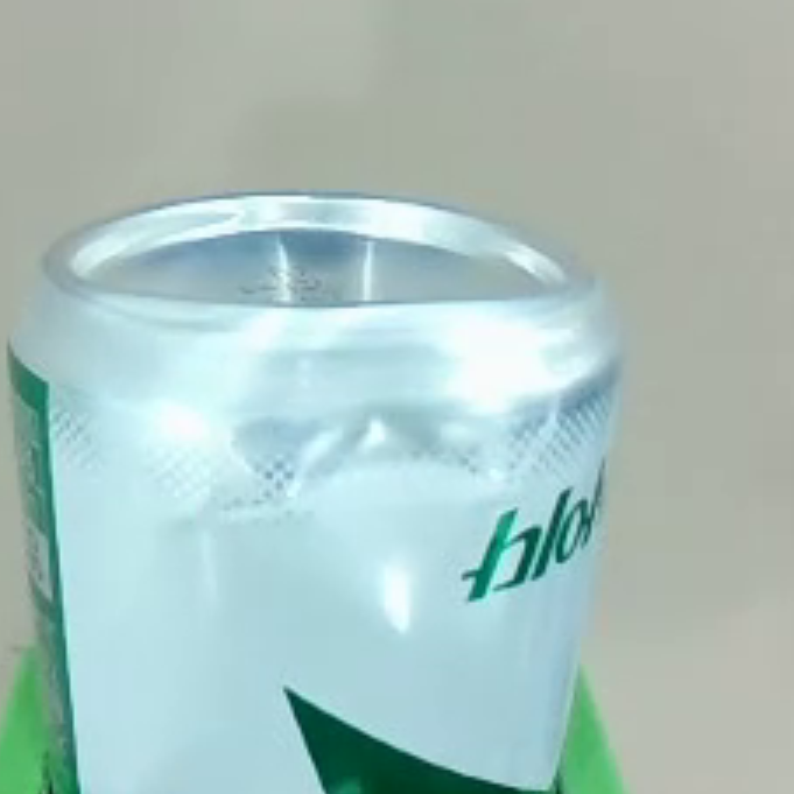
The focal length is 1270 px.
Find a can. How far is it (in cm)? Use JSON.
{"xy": [313, 417], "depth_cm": 9.0}
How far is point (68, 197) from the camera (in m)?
0.28
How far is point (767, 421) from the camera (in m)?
0.34
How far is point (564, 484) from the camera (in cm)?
10.0
